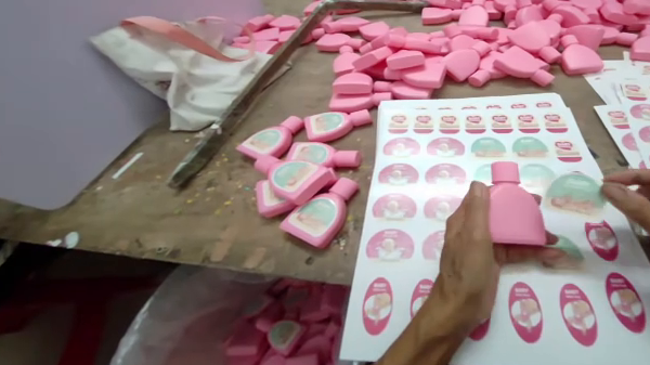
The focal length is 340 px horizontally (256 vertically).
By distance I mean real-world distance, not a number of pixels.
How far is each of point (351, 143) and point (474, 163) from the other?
6.70 inches

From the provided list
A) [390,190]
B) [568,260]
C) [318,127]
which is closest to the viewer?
[568,260]

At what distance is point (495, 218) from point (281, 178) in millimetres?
228

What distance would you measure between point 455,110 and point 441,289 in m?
0.272

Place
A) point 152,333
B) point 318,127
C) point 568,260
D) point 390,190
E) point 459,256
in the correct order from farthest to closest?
point 152,333 > point 318,127 > point 390,190 > point 568,260 > point 459,256

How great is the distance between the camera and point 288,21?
66.7 cm

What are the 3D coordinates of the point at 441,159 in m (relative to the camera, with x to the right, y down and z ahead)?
(0.131, -0.030, 0.383)

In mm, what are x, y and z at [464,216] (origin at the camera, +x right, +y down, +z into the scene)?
(111, 38, 280)

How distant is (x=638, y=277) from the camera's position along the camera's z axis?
0.271m

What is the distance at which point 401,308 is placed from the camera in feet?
1.084

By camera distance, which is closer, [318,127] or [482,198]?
[482,198]

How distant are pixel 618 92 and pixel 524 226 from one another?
31.8cm

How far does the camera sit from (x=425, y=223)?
35.6 cm

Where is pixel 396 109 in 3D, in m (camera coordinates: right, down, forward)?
(0.091, -0.125, 0.442)

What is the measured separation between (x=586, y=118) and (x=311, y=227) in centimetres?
38.0

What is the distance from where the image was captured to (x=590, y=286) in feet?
0.926

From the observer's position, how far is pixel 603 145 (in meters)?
0.347

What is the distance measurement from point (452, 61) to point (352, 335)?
16.85 inches

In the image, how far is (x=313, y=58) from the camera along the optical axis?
591 millimetres

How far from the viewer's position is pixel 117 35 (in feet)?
1.469

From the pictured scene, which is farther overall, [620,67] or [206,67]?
[206,67]

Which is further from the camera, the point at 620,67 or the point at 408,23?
the point at 408,23

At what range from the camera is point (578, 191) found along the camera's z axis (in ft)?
0.767
